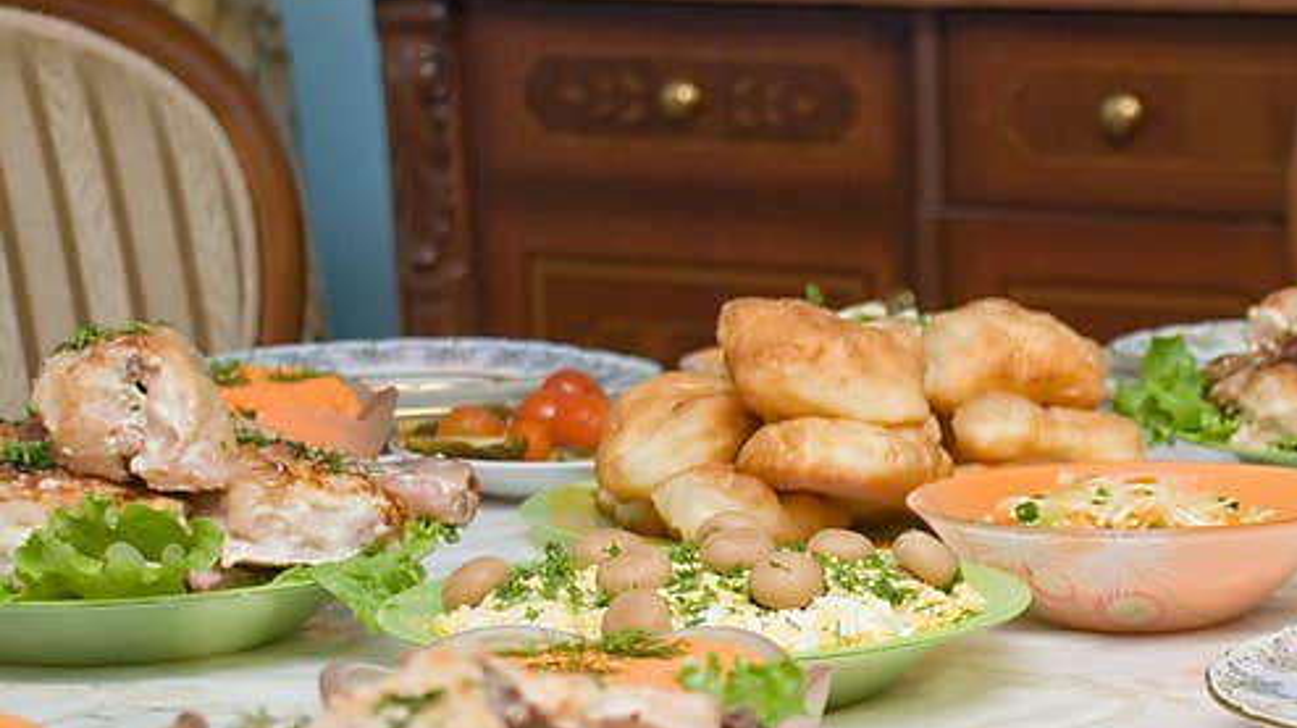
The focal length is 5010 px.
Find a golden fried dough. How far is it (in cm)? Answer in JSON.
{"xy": [820, 364], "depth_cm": 175.8}
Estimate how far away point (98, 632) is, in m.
1.65
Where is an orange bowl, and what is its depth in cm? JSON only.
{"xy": [1143, 555], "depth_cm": 169.5}
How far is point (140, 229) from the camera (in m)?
2.58
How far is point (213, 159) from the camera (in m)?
2.56
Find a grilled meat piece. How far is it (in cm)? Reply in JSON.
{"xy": [137, 411], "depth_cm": 164.5}
